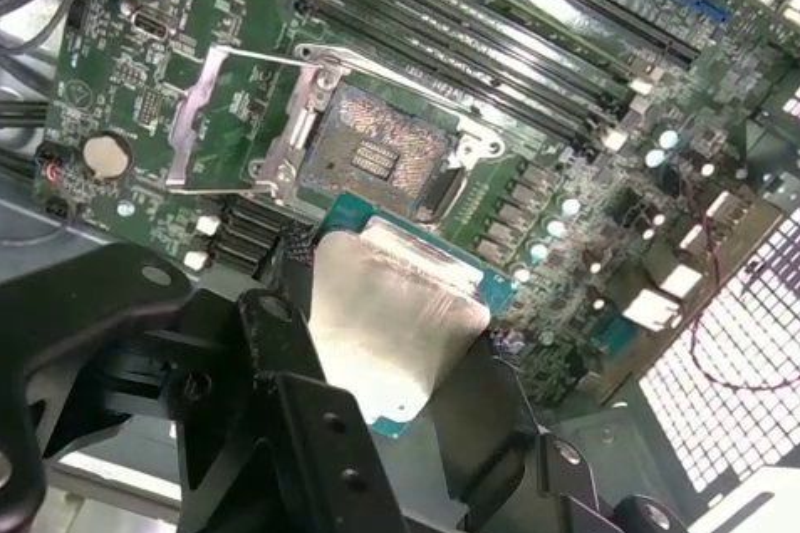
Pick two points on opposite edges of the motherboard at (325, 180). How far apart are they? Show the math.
Actual size ≈ 33.2 cm
Edges: (37, 180), (750, 180)
Size in the image = 750 - 37 = 713 px
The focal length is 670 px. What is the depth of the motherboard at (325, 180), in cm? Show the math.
Distance = focal length · actual size / size in the image = 670 · 33.2 / 713 = 31.2 cm
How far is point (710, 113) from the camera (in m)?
0.290
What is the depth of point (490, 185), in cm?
31.3
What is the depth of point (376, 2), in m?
0.267
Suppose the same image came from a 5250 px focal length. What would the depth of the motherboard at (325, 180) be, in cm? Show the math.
Distance = focal length · actual size / size in the image = 5250 · 33.2 / 713 = 244.5 cm
